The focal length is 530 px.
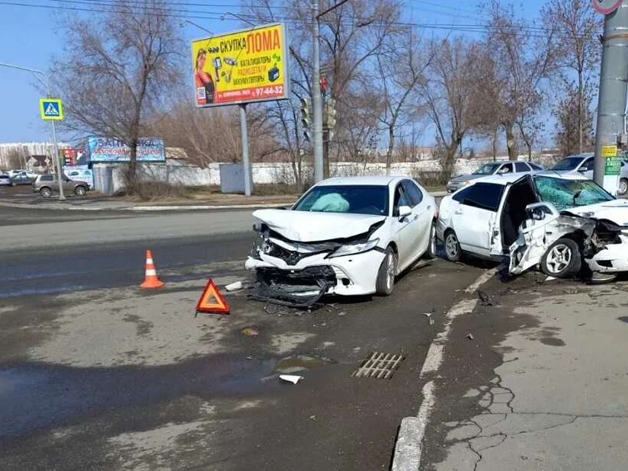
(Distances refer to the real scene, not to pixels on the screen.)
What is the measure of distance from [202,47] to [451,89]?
65.7 feet

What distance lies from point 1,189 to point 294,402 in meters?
62.8

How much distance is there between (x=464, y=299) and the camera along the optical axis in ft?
23.0

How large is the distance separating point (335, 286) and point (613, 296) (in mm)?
3380

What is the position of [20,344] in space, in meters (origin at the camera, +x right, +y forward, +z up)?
(-3.26, 6.07, -1.22)

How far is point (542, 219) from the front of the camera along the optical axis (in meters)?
7.30

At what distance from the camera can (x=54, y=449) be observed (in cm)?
372

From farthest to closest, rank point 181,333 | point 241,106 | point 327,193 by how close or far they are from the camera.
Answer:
1. point 241,106
2. point 327,193
3. point 181,333

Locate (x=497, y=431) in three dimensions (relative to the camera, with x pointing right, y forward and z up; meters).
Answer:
(1.21, 3.47, -1.29)

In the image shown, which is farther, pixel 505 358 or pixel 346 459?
pixel 505 358

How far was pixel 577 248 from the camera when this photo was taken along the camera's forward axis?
7221mm

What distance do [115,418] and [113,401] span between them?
34cm

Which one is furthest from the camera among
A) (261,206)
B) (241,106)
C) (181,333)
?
(241,106)

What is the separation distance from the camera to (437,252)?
34.4ft

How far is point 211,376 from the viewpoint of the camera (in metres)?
4.89

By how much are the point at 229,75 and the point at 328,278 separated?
25.8 m

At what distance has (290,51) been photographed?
1256 inches

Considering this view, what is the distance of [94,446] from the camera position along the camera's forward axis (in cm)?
374

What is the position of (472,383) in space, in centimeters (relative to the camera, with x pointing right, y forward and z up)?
(129, 430, -121)

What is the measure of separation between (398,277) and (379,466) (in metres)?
5.19

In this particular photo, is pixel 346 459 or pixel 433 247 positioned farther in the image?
pixel 433 247

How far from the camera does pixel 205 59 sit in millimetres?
30785

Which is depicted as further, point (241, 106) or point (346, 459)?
point (241, 106)
